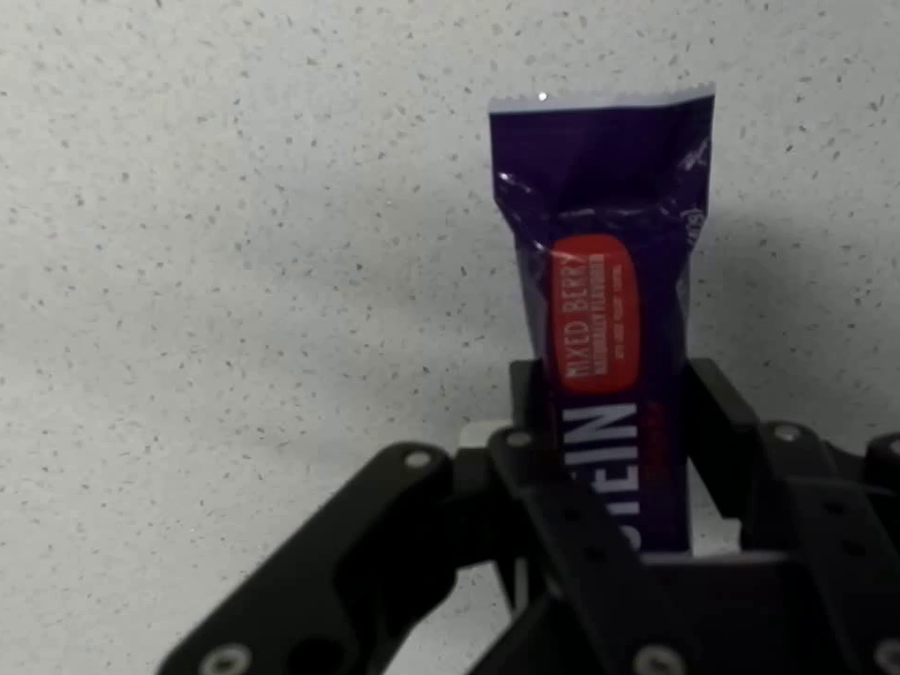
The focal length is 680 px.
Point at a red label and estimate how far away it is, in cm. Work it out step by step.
Pixel: (592, 279)
Edge pixels: (592, 234), (598, 392)
Apparent size = √((598 - 592)² + (392 - 234)²) = 158 px
True size ≈ 3.5 cm
Depth = focal length · true size / apparent size = 680 · 3.5 / 158 = 15.1 cm
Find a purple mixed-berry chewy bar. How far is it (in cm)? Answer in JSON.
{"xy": [601, 162], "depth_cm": 14.3}
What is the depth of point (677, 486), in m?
0.161
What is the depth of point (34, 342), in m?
0.273
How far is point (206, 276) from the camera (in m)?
0.261
